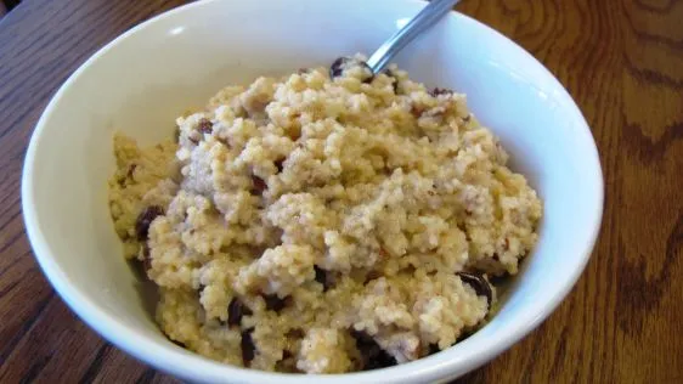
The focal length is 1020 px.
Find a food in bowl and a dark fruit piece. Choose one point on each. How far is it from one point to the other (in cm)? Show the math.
Food in bowl: at (325, 220), depth ≈ 25.5 cm
Dark fruit piece: at (372, 353), depth ≈ 25.5 cm
Difference in the image plane ≈ 3.5 cm
Depth difference = 25.5 - 25.5 = 0.0 cm
Total distance = sqrt(difference in the image plane^2 + depth difference^2) = sqrt(3.5^2 + 0.0^2) = 3.5 cm
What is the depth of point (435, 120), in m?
0.289
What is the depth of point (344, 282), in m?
0.256
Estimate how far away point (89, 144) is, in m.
0.283
